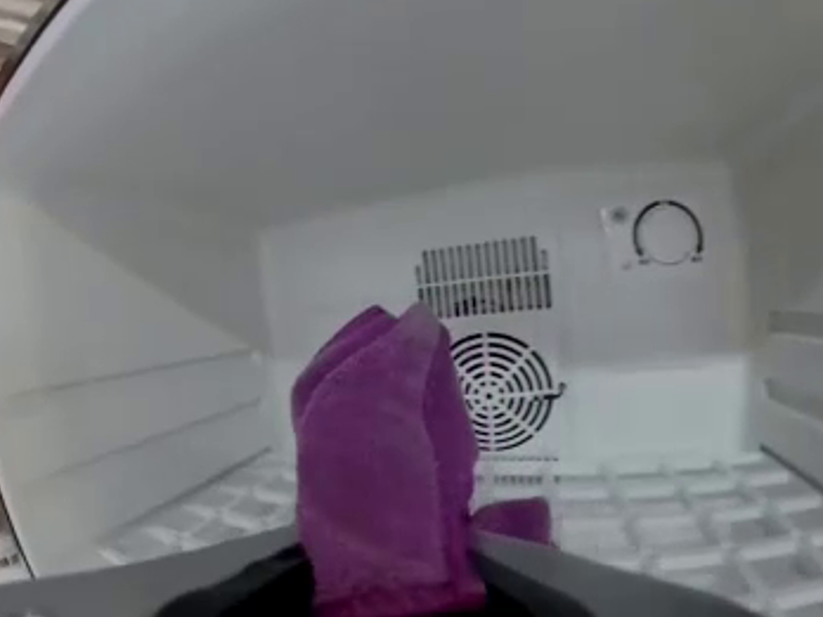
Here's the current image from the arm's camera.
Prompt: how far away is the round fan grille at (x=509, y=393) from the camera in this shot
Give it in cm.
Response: 21.8 cm

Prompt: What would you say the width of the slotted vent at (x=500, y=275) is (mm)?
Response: 46 mm

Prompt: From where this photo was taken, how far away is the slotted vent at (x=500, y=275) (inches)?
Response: 8.6 in

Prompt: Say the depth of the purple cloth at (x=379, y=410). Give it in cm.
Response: 9.4 cm

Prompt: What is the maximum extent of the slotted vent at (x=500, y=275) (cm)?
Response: 8.5 cm

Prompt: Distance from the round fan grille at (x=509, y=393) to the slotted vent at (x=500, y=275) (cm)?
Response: 7.5 cm

